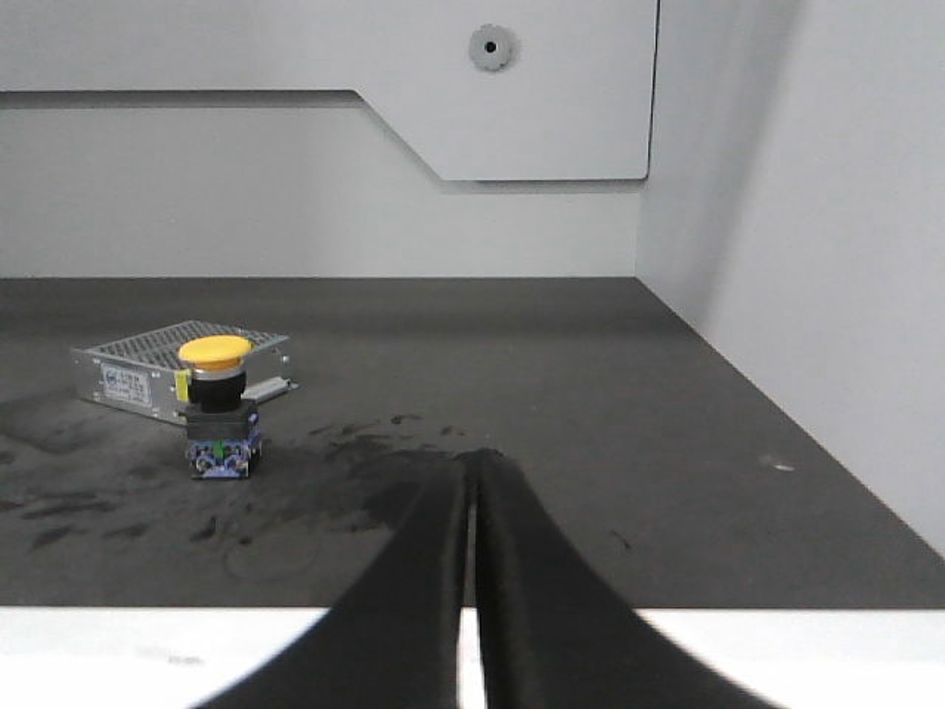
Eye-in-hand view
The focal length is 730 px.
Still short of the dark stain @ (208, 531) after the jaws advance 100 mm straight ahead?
Yes.

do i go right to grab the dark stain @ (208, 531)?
No.

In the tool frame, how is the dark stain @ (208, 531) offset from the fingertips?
Left by 128 mm / down by 154 mm / forward by 207 mm.

